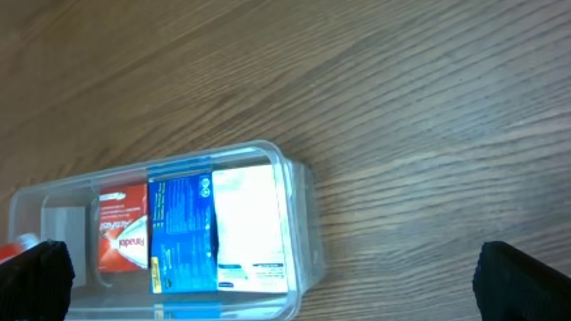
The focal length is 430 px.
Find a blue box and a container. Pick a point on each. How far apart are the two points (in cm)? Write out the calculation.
Blue box: at (182, 214), depth ~ 42.2 cm
Container: at (258, 312), depth ~ 34.4 cm
Difference in the image plane ~ 9.8 cm
Depth difference = 42.2 - 34.4 = 7.8 cm
Distance = sqrt(difference in the image plane**2 + depth difference**2) = sqrt(9.8**2 + 7.8**2) = 12.5 cm
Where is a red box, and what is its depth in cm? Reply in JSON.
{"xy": [123, 222], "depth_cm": 45.9}
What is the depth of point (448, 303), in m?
0.34
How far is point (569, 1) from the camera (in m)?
0.34
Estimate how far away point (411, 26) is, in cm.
38.8
